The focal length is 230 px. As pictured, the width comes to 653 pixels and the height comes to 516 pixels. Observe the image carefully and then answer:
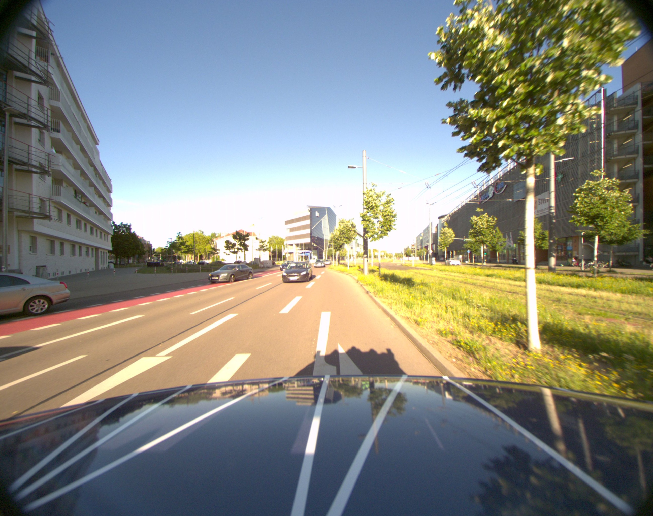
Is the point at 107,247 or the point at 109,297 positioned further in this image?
the point at 107,247

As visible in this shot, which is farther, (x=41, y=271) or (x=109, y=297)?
(x=41, y=271)

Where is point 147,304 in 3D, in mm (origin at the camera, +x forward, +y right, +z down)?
(9559, -7513, 1846)

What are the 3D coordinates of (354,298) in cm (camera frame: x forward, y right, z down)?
(947, 109, 158)

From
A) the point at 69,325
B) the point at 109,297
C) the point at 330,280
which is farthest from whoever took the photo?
the point at 330,280

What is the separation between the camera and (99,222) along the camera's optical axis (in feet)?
110

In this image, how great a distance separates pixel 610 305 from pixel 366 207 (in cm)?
1078

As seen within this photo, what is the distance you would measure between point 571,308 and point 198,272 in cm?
3224

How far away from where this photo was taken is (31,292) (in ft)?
24.0

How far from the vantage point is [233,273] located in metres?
17.7

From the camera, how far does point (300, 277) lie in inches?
596

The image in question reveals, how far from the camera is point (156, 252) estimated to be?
243 feet

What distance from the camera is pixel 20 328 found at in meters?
6.50

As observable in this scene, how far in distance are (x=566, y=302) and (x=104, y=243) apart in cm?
5808

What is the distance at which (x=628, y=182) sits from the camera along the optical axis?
29220 millimetres

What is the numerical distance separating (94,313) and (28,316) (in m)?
1.47

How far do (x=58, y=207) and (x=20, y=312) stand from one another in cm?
2148

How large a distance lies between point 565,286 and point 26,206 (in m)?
34.4

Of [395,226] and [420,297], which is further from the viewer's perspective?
[395,226]

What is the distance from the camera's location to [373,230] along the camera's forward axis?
14246 mm

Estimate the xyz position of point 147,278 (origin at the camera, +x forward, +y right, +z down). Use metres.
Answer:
(21.92, -17.26, 1.67)

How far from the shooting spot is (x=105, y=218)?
40.2 m

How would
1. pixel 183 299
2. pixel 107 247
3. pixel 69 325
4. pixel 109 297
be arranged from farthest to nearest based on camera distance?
pixel 107 247
pixel 109 297
pixel 183 299
pixel 69 325
